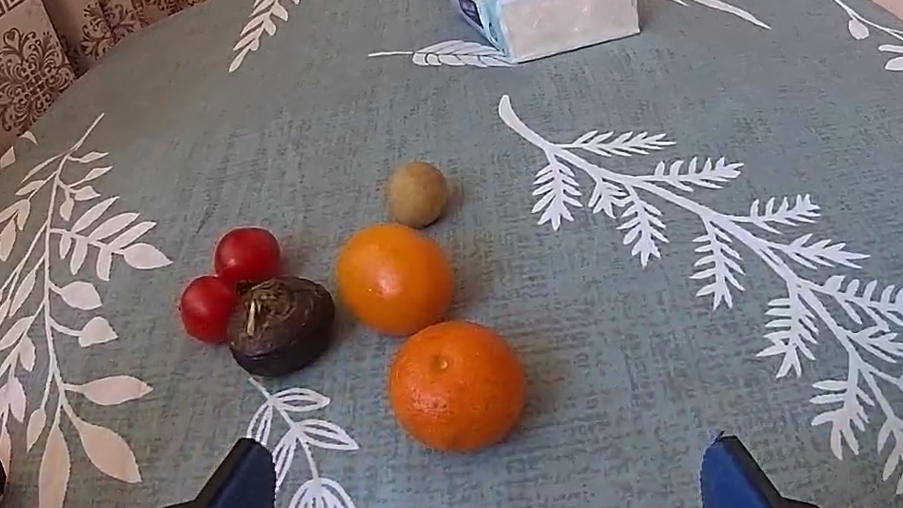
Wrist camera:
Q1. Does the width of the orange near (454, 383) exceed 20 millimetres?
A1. yes

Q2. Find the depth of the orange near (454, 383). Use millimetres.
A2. 155 millimetres

